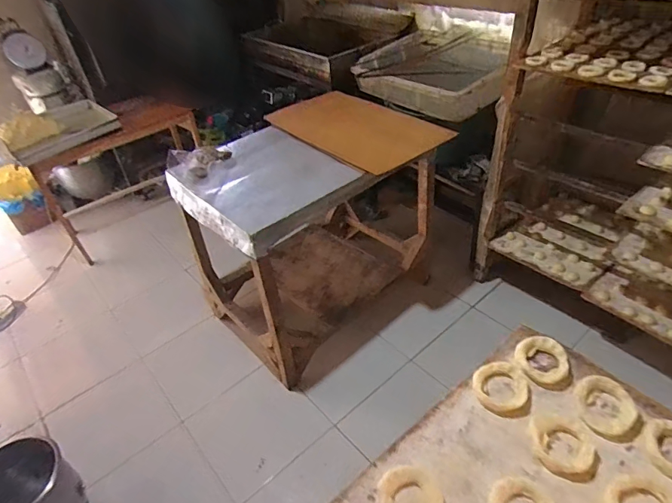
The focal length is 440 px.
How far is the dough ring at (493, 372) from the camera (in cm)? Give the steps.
Edge pixels: (472, 388), (529, 388)
Real size ≈ 7.4 cm
Size in pixels = 529 - 472 = 57 px
Depth = focal length × real size / size in pixels = 440 × 7.4 / 57 = 57.1 cm
